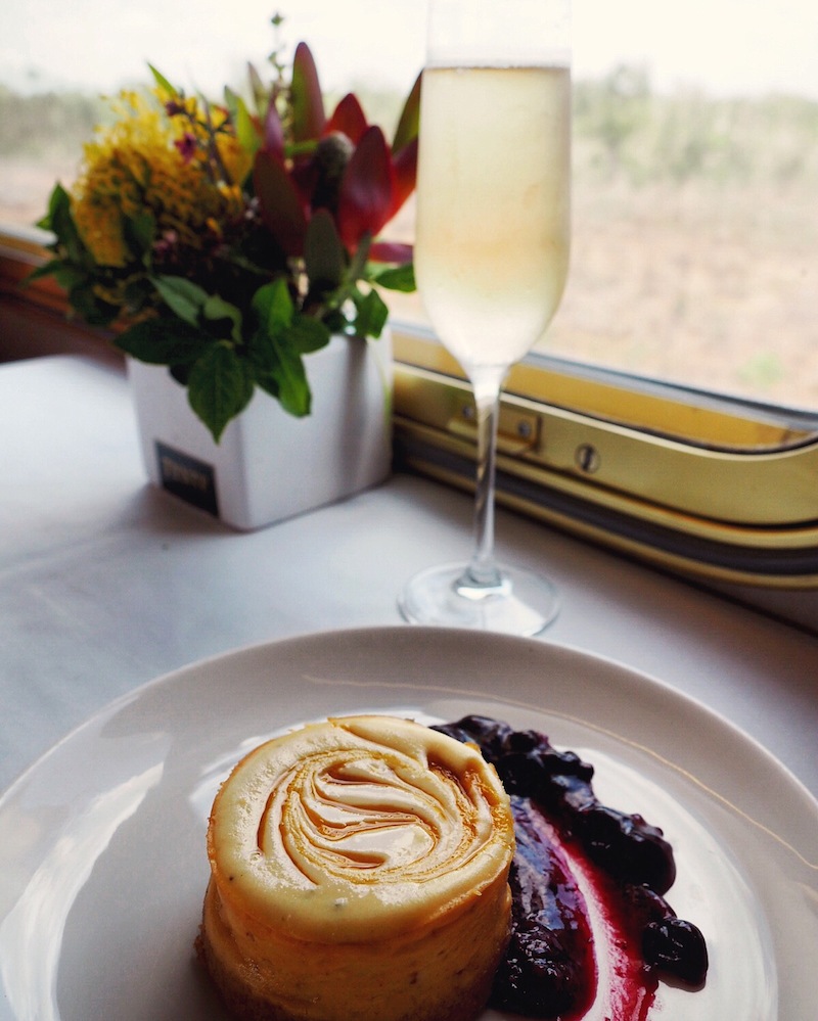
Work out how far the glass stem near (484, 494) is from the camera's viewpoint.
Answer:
504 mm
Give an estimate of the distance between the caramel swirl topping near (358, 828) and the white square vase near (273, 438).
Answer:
228 mm
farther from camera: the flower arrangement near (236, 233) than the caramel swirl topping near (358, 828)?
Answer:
yep
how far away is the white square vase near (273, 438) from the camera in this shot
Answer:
549 mm
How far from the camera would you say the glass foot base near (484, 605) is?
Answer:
498 mm
